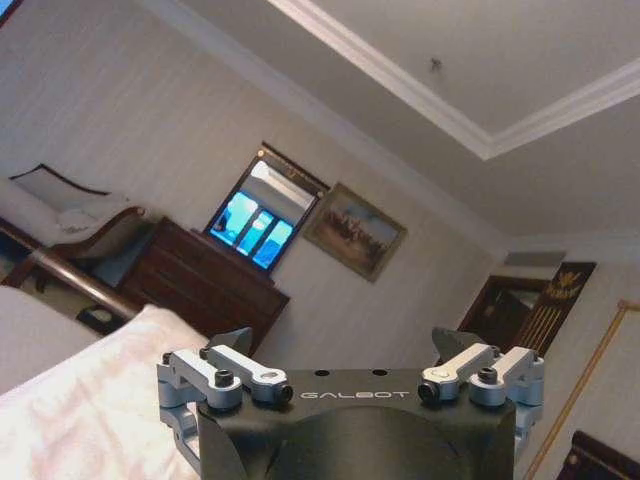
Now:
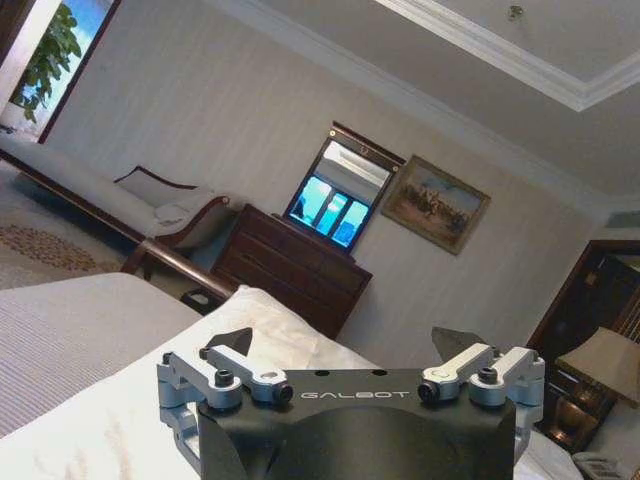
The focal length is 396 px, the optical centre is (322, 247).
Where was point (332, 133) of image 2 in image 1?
[260, 153]
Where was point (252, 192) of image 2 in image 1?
[171, 204]
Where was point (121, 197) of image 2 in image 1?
[17, 197]
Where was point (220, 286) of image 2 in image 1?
[122, 305]
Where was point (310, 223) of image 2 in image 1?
[231, 241]
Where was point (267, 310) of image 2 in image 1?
[172, 335]
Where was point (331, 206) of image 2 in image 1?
[256, 224]
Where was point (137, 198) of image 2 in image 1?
[37, 199]
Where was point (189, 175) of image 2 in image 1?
[102, 180]
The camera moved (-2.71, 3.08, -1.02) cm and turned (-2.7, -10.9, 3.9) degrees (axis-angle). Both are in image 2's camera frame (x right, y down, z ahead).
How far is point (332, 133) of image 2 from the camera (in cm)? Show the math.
Same point in image 1: (260, 153)
Lens distortion: small
Without the rotation = (260, 153) rotated by (2.7, 10.9, -3.9) degrees = (329, 136)
Shift in x = 329 - 332 = -3 px, too small to triangulate
Depth by eye ≈ 351.3 cm
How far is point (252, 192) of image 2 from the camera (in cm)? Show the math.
Same point in image 1: (171, 204)
Lens distortion: small
Without the rotation = (171, 204) rotated by (2.7, 10.9, -3.9) degrees = (249, 195)
Shift in x = 249 - 252 = -3 px, too small to triangulate
Depth by eye ≈ 361.8 cm
